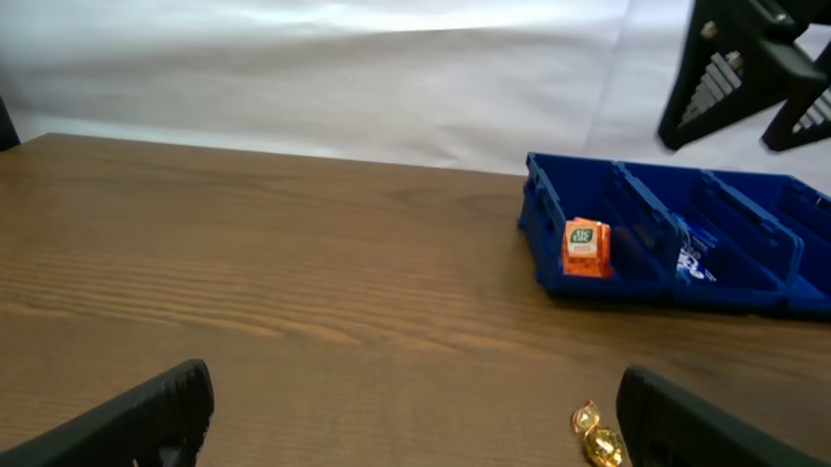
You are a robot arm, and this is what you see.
Prompt: How far should the end effector advance along its axis to be level with the blue-and-white wrapper near (692, 263) (inches)? Digits only.
Response: 11.5

Prompt: Please report the distance between the fingertips and the orange candy box near (586, 249). (in inches) Digits only.
Response: 12.7

Prompt: Determine the left-right offset of the blue-and-white wrapper near (692, 263) from the fingertips. (in inches) Digits only. Positive means right.
Response: 10.1

